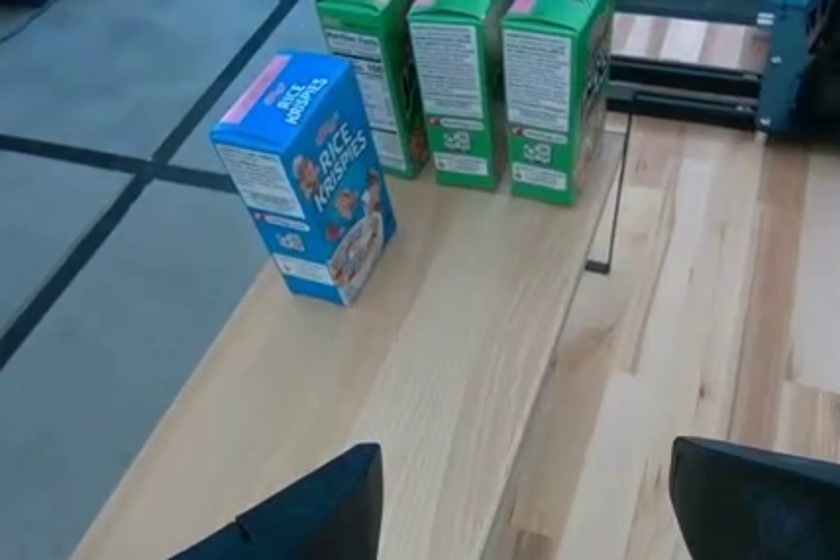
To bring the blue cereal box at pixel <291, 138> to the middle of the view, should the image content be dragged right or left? Right.
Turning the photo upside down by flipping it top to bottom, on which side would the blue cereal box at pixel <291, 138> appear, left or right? Left.
